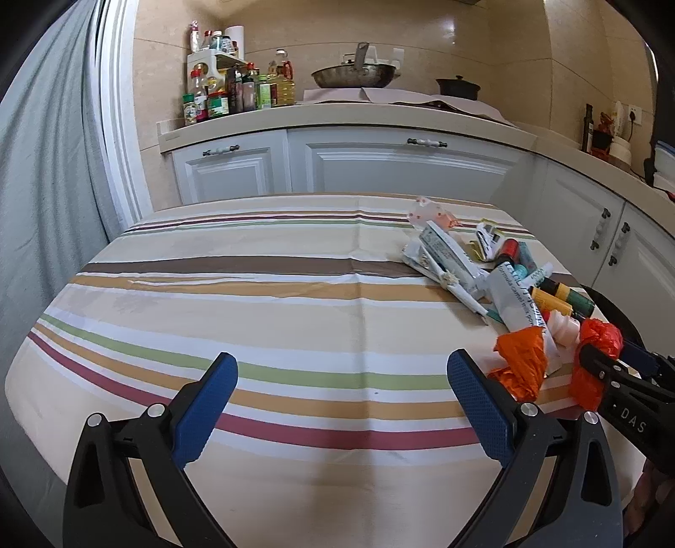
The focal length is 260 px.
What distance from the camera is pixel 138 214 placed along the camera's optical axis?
21.13 inches

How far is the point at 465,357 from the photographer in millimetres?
99

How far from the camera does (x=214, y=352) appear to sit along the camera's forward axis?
171 mm

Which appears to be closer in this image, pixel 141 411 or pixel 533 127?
pixel 141 411

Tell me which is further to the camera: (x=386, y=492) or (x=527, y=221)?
(x=527, y=221)

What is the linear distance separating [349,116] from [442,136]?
0.879 ft

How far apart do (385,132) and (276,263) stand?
556 millimetres

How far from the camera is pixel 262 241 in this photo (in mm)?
308

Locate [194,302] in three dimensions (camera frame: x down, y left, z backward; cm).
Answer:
(1.8, 13.8, -21.6)

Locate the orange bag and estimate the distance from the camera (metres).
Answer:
[521,363], 0.122 metres

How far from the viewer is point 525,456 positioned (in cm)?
4.4

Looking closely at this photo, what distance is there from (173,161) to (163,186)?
0.281 feet

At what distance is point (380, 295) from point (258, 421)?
0.469ft

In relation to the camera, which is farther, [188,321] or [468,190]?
[468,190]

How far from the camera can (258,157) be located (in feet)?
2.12

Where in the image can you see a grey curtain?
[47,190]

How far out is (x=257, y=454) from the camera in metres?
0.11

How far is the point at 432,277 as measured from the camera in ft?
0.77

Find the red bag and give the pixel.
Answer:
(600, 334)

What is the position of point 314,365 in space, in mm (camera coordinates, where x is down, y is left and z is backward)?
(55, 17, -165)
